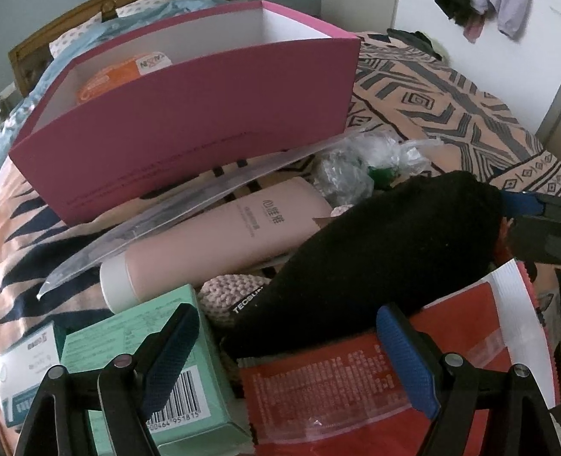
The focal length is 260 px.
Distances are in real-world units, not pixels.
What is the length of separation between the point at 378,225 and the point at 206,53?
1.195ft

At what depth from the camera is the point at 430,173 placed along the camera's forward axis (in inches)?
8.98

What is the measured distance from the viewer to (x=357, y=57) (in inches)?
7.14

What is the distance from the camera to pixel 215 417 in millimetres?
79

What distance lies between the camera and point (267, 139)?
0.223m

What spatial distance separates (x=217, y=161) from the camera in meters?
0.219

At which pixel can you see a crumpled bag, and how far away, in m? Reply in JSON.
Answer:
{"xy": [355, 166], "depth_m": 0.187}

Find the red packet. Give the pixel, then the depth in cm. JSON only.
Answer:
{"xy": [372, 397], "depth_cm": 9.4}

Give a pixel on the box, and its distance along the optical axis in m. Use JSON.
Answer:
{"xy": [184, 115], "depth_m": 0.171}

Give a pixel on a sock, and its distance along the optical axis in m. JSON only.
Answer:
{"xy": [381, 259], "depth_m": 0.119}

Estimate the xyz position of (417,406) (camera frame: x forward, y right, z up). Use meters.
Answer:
(0.063, 0.044, -0.057)

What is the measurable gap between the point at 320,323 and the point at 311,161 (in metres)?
0.146

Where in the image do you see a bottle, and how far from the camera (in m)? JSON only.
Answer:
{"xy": [218, 242], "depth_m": 0.164}

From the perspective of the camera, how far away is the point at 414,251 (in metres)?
0.118

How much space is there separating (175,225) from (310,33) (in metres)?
0.235

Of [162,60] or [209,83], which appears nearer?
[209,83]

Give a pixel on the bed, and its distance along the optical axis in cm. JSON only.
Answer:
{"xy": [450, 104], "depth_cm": 31.5}

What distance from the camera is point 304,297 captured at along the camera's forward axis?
4.62 inches

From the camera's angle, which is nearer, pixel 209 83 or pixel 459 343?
pixel 459 343

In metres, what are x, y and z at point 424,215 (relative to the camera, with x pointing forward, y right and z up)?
(0.124, 0.075, 0.007)

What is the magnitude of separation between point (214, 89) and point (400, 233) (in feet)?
0.499

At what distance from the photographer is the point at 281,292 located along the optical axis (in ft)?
0.394

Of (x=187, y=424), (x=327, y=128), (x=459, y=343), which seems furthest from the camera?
(x=327, y=128)
